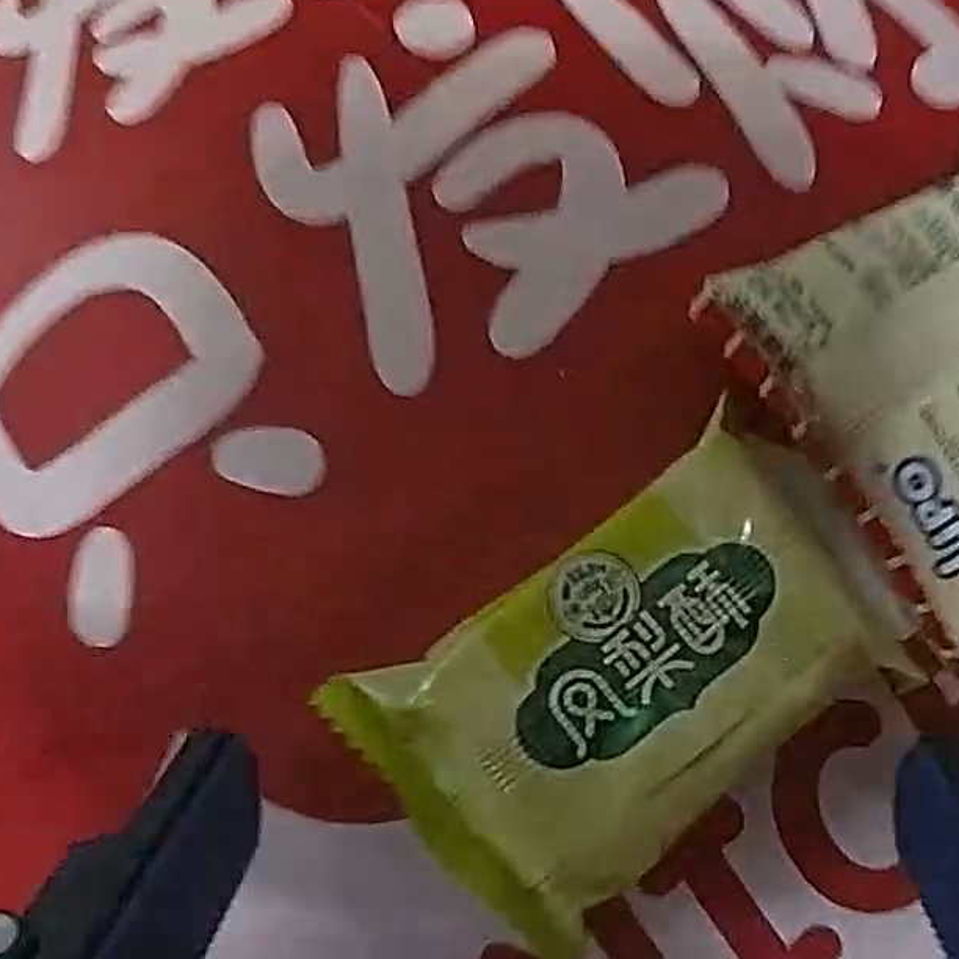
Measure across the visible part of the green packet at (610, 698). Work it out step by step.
Actual size ≈ 6.3 cm
Edge pixels: (426, 844), (814, 538)
Apparent size = √((814 - 426)² + (844 - 538)²) = 494 px
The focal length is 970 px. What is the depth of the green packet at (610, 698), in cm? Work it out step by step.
Depth = focal length · actual size / apparent size = 970 · 6.3 / 494 = 12.4 cm
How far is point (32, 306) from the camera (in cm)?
15.8
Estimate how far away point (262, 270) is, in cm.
15.7
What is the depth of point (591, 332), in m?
0.150
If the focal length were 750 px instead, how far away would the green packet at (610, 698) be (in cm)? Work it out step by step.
Depth = focal length · actual size / apparent size = 750 · 6.3 / 494 = 9.6 cm
